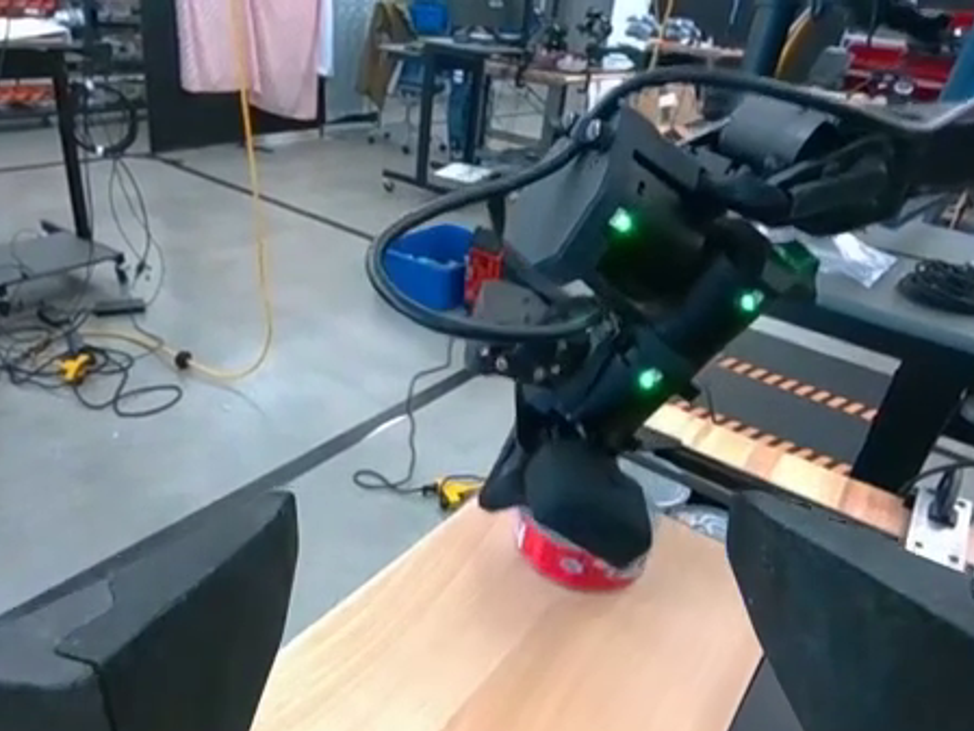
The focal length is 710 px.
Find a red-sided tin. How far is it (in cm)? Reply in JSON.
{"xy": [565, 573], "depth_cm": 41.1}
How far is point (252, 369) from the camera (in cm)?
254.7
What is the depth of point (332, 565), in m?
1.764
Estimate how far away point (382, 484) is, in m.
2.063
